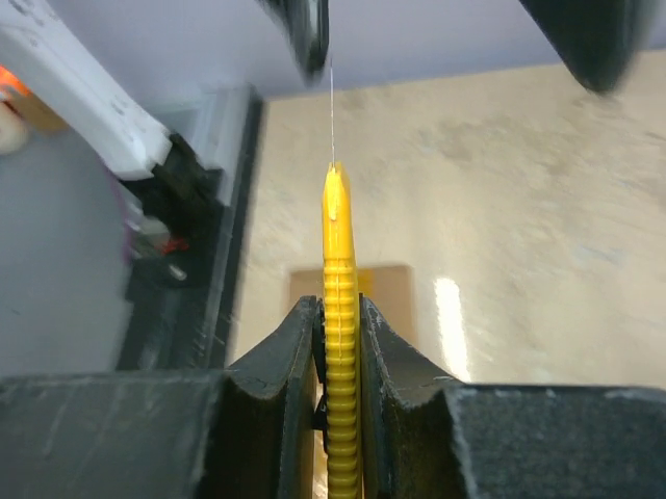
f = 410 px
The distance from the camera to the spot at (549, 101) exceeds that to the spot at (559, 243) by 4.5 inches.
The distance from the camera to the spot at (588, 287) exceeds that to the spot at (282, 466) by 15.6 inches.
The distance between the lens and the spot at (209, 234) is 22.6 inches.
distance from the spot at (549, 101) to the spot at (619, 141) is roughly 4.6 inches
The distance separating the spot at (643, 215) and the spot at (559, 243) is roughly 4.3 inches.
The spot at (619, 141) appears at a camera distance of 21.7 inches.
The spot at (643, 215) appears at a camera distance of 19.3 inches.
